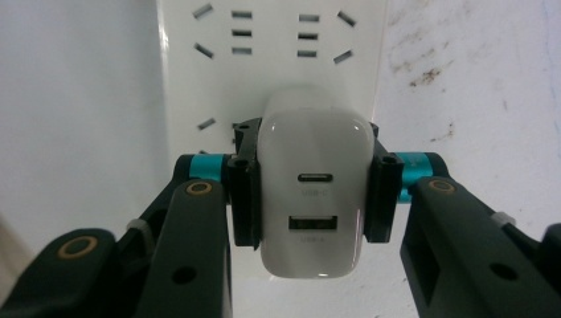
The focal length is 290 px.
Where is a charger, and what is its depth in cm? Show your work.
Location: (311, 199)
Opposite edges: (261, 182), (367, 182)
Span in the image = 367 - 261 = 106 px
Physical span ≈ 3.1 cm
Depth = focal length · physical span / span in the image = 290 · 3.1 / 106 = 8.5 cm
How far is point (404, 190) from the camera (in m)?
0.085
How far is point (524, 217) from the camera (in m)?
0.173
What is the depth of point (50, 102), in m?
0.141
